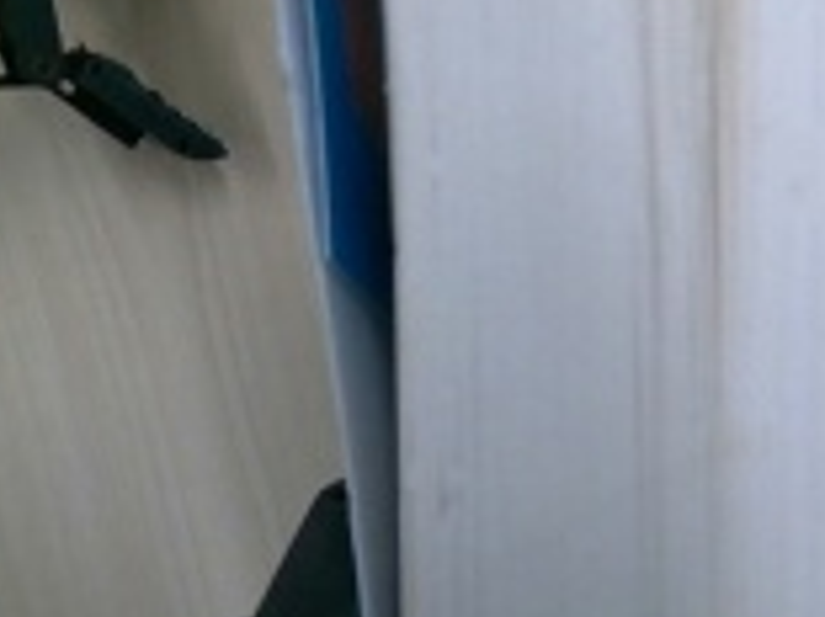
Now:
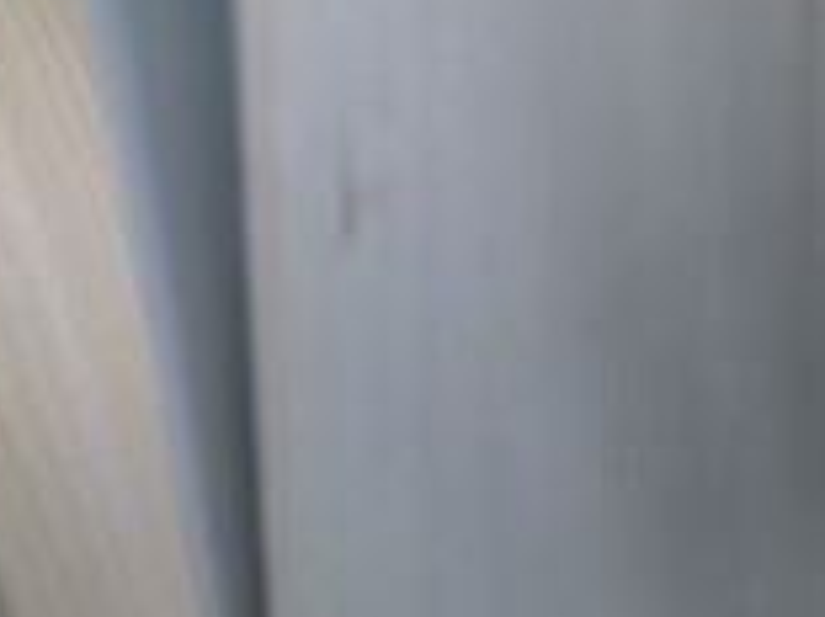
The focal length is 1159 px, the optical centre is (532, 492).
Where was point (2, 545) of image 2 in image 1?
out of view
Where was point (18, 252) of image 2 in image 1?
[50, 437]
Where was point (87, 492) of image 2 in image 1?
out of view
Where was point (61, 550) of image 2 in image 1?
out of view
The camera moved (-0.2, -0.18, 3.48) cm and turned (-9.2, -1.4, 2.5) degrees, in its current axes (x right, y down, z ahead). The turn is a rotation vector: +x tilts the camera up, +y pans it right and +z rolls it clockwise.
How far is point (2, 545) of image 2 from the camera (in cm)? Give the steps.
Match in image 1: out of view, so can't triangulate
Depth ≈ 28.1 cm
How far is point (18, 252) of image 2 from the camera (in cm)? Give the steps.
Match in image 1: (50, 437)
Lens distortion: small
Corrected for the turn = (50, 437) rotated by (9.2, 1.4, -2.5) degrees = (68, 270)
Disparity in x = 68 − 18 = 50 px
Pixels from centre = 68 − 532 = -464 px
Depth = (focal length × move right − pixels from centre × move ahead) / disparity = (1159 × (-0.2) − (-464) × 3.48) / 50 = (-231.8 − (-1614.72)) / 50 = 1382.92 / 50 = 27.7 cm
